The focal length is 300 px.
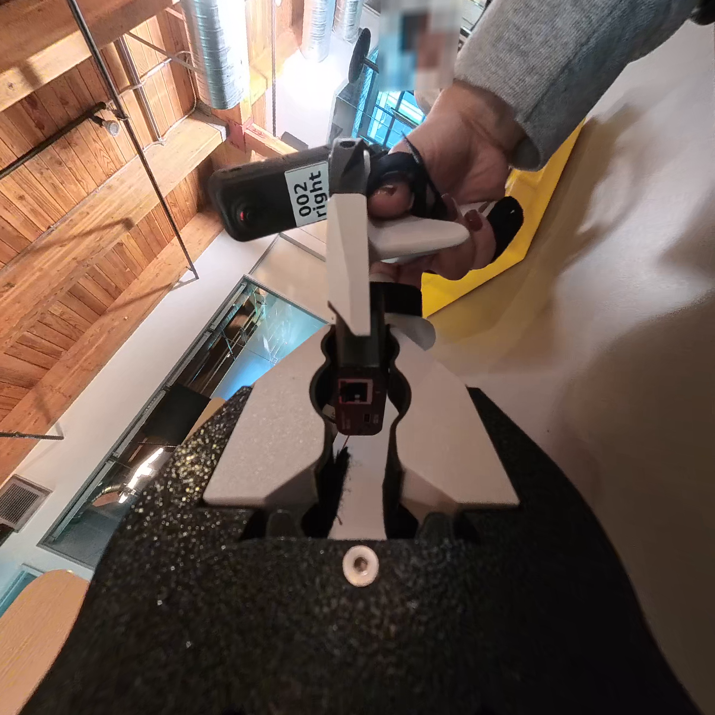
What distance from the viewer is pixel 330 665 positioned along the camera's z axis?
40 mm

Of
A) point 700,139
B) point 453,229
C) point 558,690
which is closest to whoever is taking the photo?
point 558,690

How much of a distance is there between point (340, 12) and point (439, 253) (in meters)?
6.175

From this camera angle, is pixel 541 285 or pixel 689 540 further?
pixel 541 285

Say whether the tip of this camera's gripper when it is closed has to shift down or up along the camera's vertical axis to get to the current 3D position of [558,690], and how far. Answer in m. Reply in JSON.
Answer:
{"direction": "down", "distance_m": 0.058}

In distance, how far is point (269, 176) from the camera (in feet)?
0.628

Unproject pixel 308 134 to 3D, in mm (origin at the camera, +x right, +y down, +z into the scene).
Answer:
(-780, -3519, 4745)

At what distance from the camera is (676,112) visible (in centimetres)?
19.3

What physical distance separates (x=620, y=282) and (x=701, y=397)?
0.279ft

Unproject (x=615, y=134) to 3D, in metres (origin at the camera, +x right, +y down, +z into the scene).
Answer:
(0.215, -0.185, 0.249)

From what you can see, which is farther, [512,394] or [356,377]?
[512,394]

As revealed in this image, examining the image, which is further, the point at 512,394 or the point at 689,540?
the point at 512,394

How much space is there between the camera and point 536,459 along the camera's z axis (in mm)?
72

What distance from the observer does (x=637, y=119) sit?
23.1 centimetres

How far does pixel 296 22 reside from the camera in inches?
164.49

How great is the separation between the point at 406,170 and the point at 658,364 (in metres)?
0.138

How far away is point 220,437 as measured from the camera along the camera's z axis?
3.04 inches

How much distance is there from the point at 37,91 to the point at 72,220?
36.90 inches

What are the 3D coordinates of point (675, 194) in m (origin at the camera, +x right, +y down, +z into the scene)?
(0.170, -0.087, 0.160)

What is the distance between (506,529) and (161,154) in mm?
4279

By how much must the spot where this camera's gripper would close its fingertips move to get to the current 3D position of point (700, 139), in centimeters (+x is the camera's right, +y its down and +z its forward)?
(18.6, -10.3, 1.1)

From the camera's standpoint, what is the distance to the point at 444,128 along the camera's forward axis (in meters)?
0.167

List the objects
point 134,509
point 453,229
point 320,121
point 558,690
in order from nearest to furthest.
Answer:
point 558,690, point 134,509, point 453,229, point 320,121

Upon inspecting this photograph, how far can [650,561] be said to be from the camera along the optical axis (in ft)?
0.312

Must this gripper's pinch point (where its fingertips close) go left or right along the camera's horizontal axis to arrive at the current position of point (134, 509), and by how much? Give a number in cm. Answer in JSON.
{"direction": "left", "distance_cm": 4.6}

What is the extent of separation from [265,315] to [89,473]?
271.2 cm

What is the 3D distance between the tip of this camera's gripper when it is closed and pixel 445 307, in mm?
342
